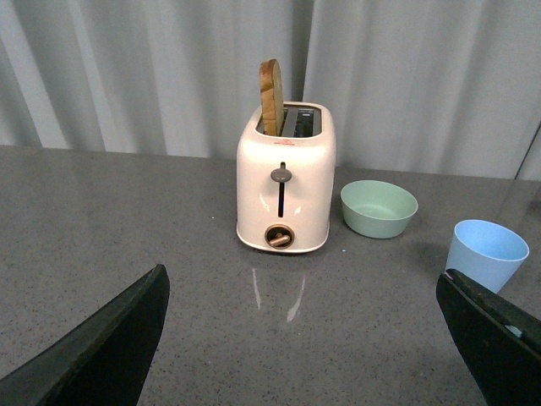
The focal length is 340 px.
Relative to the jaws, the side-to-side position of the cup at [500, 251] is 11 inches right.
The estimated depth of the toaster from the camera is 15 inches.
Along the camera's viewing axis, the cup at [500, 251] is 16 inches out.
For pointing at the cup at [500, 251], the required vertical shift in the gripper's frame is down.
